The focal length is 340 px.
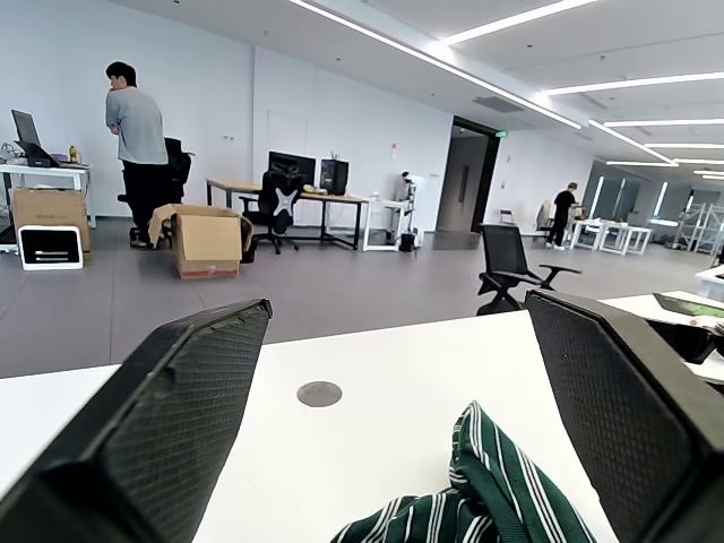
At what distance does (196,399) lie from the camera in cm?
6.5

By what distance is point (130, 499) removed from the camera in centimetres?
5.1

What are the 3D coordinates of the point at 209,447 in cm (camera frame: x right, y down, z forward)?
(-3.4, 3.2, 7.0)

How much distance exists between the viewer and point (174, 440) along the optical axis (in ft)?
0.196

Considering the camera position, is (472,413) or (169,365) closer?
(169,365)

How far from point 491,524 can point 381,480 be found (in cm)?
10.1

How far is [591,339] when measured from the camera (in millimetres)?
70

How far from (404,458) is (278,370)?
21.3 centimetres

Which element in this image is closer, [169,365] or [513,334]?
[169,365]

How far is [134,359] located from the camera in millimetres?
61

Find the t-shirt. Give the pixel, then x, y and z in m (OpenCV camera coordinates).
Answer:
(476,487), at (0.079, 0.153, 0.268)

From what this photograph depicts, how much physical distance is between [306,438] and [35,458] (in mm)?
336

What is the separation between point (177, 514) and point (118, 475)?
17 millimetres

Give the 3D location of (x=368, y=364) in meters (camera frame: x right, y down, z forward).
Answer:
(-0.010, 0.112, 0.519)

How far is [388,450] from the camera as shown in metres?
0.350

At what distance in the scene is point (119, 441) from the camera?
0.161ft

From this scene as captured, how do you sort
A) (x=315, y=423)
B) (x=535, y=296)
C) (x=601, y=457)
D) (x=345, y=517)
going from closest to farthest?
(x=601, y=457) → (x=535, y=296) → (x=345, y=517) → (x=315, y=423)

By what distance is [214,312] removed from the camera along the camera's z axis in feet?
0.251
